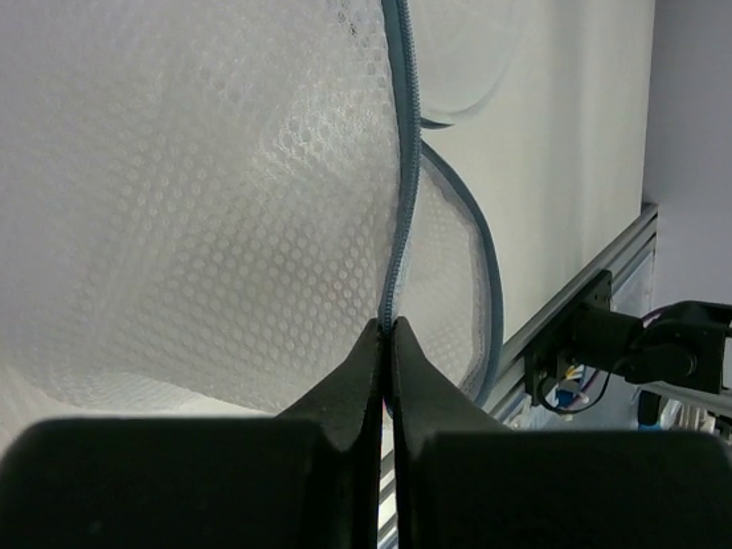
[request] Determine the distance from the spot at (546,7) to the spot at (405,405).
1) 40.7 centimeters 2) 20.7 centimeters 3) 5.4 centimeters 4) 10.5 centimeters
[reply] 1)
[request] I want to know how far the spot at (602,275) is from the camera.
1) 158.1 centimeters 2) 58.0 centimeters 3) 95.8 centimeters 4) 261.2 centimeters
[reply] 2)
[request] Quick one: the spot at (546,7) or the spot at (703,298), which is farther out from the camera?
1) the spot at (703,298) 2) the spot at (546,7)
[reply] 1)
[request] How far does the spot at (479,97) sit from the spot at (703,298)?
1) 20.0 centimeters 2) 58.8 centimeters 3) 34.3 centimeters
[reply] 2)
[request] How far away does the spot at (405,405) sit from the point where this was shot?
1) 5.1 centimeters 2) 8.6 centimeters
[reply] 2)
